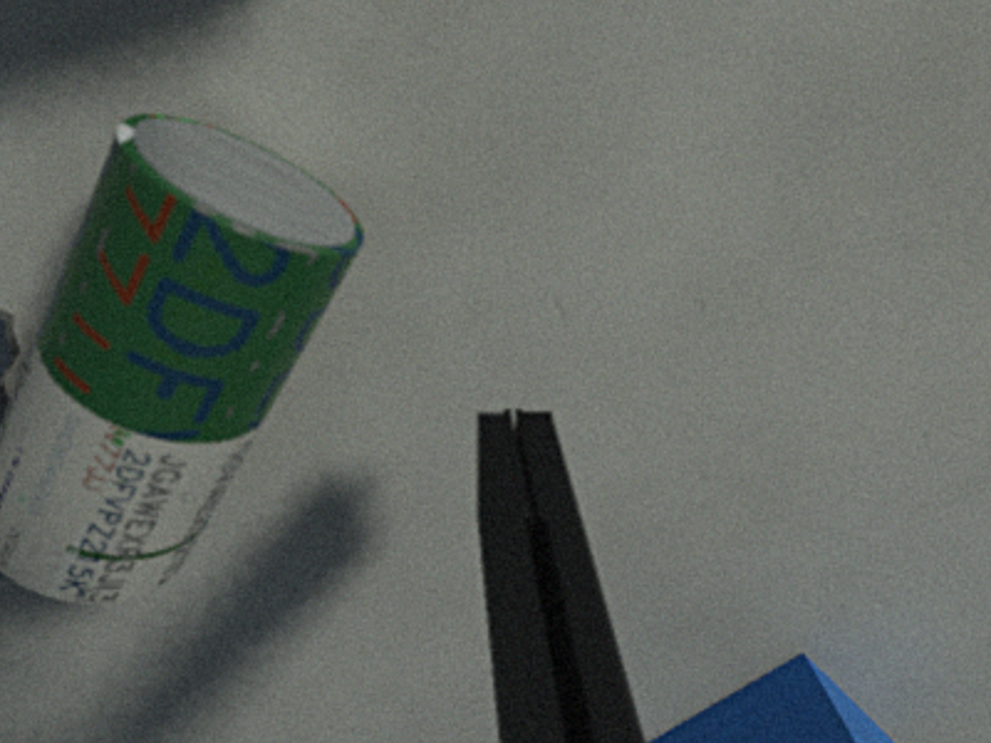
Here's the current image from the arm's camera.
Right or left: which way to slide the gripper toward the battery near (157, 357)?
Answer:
left
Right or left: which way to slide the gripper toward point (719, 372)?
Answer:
right
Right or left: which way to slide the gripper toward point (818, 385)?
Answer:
right
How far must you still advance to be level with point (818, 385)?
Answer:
approximately 28 millimeters
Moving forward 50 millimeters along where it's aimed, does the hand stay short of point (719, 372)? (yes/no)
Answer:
no
